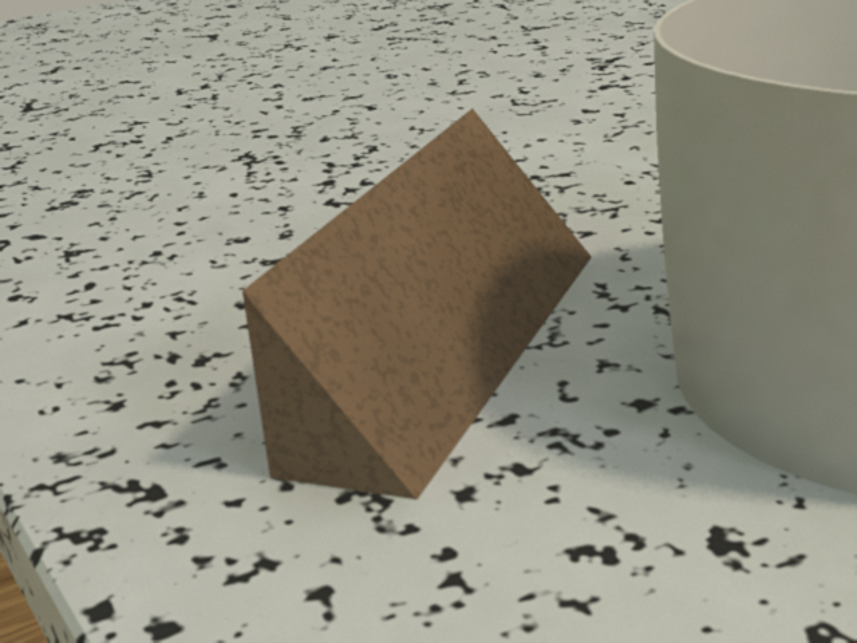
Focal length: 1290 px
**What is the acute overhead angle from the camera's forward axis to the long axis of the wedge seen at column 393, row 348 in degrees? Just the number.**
24

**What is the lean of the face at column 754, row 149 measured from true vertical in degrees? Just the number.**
2

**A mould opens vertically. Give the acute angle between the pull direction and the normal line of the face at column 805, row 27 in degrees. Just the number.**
89

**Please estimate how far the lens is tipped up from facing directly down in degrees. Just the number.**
66

